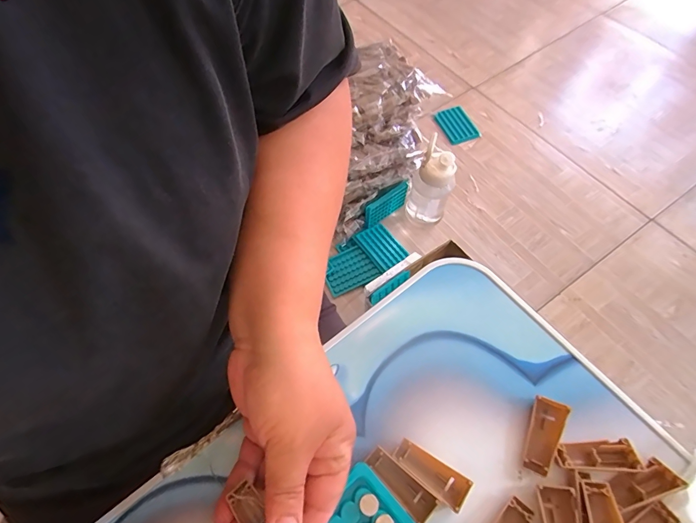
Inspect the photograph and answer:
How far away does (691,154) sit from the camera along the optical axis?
108.9 cm

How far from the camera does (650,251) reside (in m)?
0.944

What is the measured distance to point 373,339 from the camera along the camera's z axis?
29.8 cm

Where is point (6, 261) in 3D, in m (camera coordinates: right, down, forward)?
(-0.144, 0.000, 0.154)

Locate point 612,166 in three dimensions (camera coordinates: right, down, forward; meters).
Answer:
(0.695, -0.250, 1.054)

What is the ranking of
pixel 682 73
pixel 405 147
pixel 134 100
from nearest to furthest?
pixel 134 100 < pixel 405 147 < pixel 682 73

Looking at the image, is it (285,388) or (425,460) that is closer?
(285,388)

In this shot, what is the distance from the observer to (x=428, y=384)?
0.931ft

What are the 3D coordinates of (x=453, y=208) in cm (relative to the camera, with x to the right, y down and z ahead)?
(26.3, -13.4, 98.7)

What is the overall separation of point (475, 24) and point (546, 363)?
4.986ft

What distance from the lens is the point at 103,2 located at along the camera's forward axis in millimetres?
137

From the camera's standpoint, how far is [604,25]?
1.339 m

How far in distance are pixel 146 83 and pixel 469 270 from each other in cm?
26.2

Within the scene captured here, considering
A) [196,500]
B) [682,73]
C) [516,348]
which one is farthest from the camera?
[682,73]

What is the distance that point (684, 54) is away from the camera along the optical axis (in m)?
1.221

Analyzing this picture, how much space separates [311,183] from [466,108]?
1073 mm

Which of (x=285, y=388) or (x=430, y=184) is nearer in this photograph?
(x=285, y=388)

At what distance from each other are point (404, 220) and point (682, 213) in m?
0.685

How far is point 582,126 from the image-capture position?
111.5 centimetres

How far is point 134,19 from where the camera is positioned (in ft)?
0.472

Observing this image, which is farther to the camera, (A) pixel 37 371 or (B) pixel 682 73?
(B) pixel 682 73

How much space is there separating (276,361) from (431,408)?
0.130 meters

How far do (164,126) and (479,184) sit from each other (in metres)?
0.968
